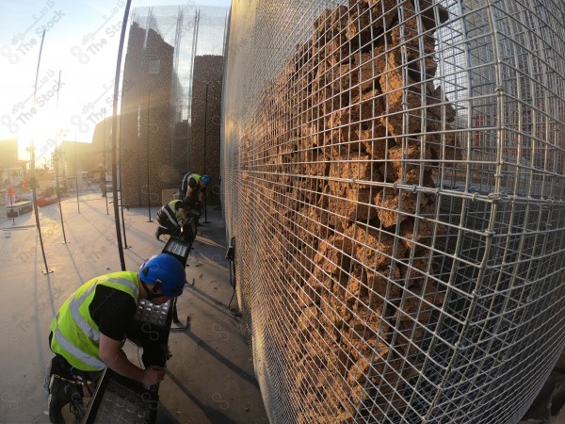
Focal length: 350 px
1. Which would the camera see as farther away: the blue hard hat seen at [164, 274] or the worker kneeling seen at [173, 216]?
the worker kneeling
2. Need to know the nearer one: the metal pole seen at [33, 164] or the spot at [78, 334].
the spot at [78, 334]
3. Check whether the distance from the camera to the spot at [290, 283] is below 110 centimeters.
no
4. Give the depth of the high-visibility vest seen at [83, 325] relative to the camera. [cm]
193.2 centimeters
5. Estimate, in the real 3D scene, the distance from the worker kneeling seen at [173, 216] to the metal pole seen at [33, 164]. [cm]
204.8 centimeters
